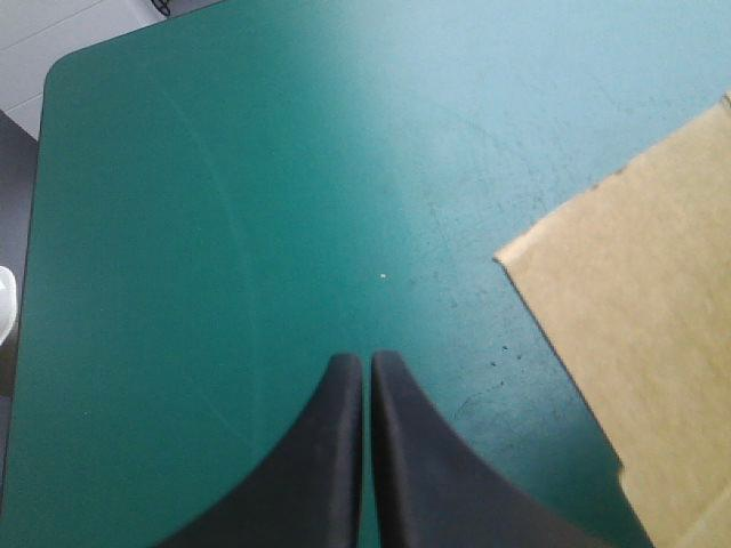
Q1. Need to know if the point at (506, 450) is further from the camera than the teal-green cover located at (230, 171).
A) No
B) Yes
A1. A

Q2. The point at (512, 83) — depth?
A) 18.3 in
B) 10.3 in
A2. A

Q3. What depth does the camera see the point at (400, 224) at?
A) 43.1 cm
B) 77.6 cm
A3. A

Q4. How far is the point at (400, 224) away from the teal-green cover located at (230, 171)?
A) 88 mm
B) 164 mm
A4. B

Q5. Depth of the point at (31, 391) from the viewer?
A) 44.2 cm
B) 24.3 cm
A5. A

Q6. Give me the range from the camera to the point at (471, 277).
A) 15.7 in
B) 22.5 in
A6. A

